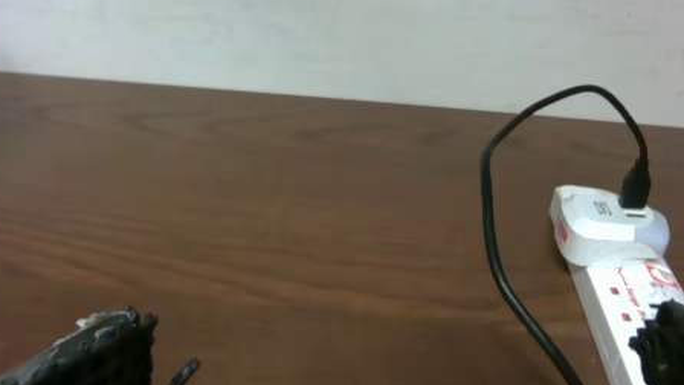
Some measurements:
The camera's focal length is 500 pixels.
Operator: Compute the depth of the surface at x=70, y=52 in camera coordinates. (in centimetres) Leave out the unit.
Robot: 64.0
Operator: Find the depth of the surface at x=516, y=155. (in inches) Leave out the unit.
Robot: 19.7
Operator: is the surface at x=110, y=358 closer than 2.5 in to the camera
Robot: no
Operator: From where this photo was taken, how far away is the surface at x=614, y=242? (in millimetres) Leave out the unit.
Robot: 313
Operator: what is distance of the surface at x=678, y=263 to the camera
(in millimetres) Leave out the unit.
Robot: 362
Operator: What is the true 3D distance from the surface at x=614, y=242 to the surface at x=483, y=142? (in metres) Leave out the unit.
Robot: 0.226
